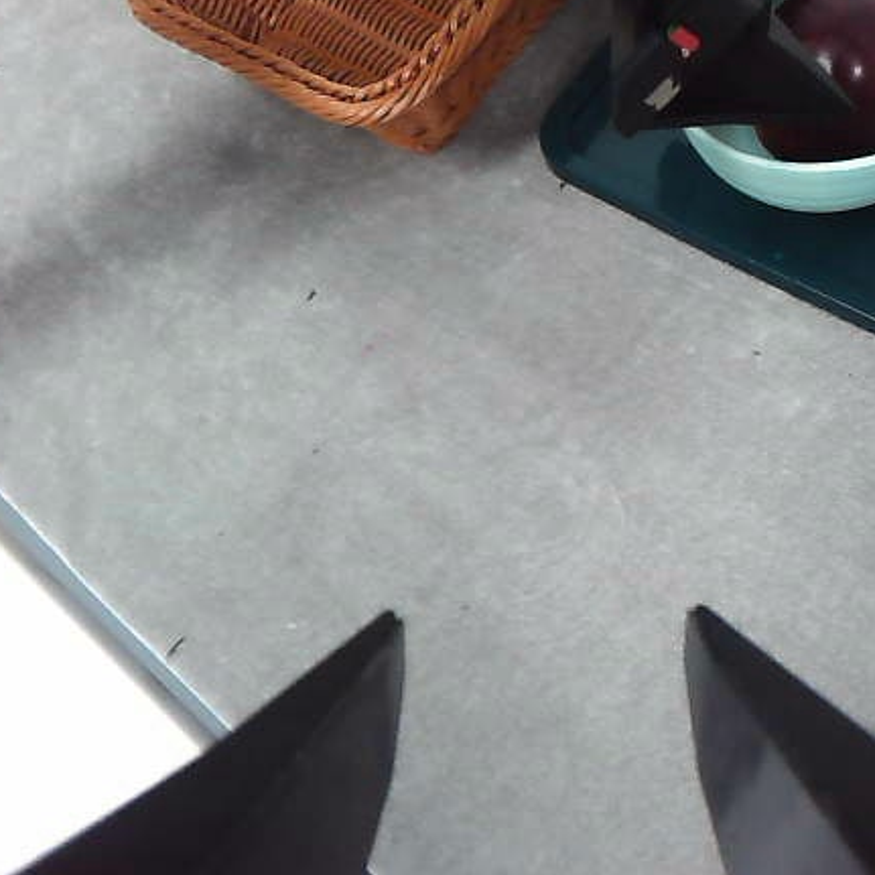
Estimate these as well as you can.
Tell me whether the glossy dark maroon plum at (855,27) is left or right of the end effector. right
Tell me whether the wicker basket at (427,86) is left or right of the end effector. left
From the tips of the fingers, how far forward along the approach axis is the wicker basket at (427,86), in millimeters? 279 mm
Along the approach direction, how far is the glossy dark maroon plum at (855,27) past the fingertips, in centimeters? 24 cm
